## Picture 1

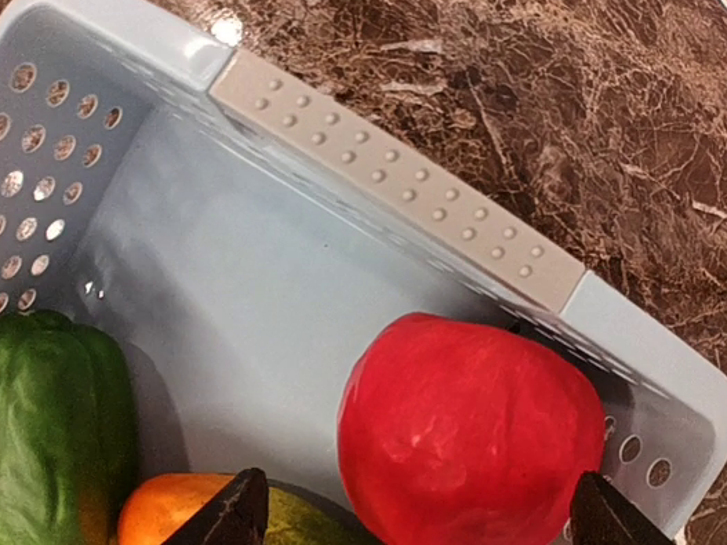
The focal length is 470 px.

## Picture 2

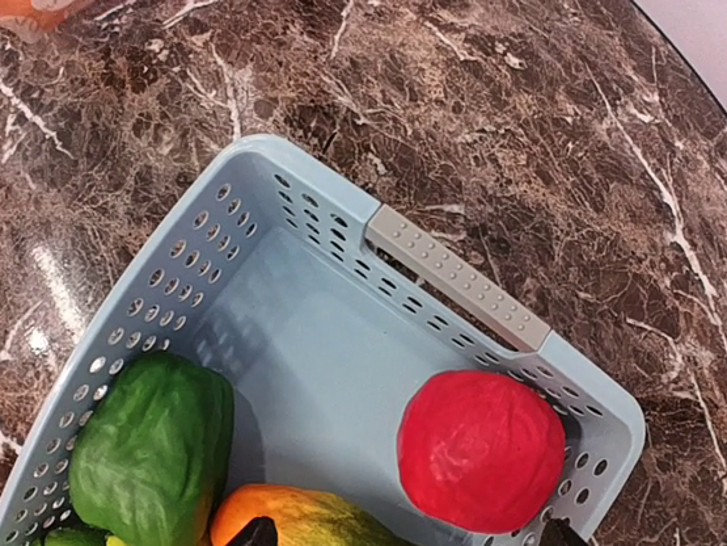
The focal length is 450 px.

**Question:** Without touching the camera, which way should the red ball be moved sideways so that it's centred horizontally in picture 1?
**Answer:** left

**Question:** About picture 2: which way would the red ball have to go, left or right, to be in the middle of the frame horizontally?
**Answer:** left

